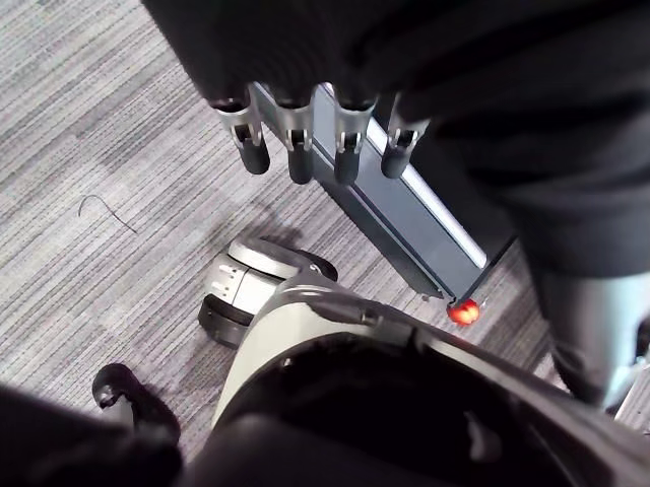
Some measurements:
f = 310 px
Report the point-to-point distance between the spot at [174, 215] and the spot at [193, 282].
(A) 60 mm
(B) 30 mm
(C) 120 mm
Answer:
C
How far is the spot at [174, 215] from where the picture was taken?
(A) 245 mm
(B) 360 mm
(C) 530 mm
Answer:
C
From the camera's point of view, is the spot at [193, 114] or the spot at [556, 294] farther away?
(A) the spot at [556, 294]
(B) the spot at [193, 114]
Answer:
B
